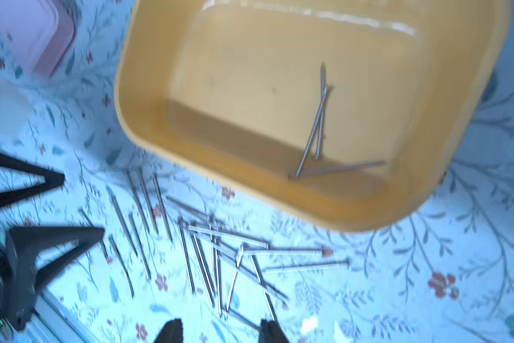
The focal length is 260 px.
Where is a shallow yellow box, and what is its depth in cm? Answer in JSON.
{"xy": [235, 32], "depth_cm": 25.1}
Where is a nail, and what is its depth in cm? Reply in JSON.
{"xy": [154, 175], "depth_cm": 29.0}
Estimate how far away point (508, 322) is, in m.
0.174
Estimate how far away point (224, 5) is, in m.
0.254
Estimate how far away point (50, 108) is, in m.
0.360
